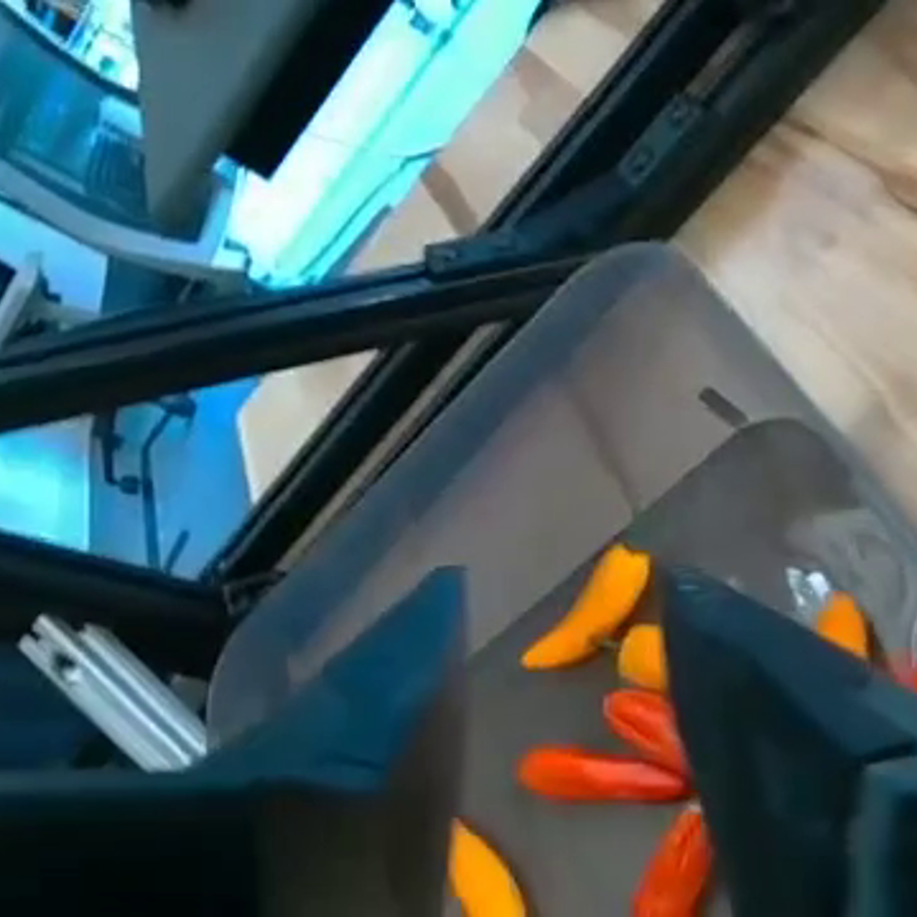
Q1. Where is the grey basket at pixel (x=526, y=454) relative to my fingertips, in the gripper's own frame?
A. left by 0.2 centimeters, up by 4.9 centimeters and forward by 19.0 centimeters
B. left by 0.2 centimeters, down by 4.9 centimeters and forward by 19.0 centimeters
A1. B

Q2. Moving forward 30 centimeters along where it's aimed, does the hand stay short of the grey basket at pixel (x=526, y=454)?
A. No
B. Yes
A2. A

